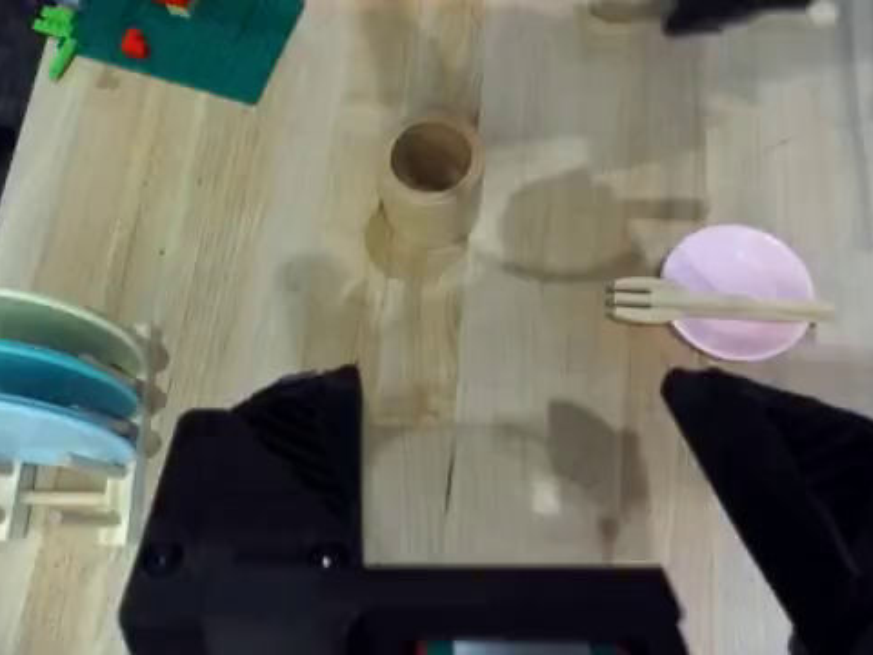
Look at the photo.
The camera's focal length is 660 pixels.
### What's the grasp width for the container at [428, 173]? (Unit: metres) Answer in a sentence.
The container at [428, 173] is approximately 0.052 metres in width.

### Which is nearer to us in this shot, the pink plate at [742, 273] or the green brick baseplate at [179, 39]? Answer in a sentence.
Comparing the pink plate at [742, 273] with the green brick baseplate at [179, 39], the nearer to the camera is the pink plate.

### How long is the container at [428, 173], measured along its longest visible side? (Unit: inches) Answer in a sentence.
The estimated length of the container at [428, 173] is 3.0 inches.

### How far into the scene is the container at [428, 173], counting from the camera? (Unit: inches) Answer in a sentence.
The distance between the lens and the container at [428, 173] is 15.4 inches.

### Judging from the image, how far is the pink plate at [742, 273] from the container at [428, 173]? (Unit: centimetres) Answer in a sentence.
Going straight from the pink plate at [742, 273] to the container at [428, 173] covers 18.6 centimetres.

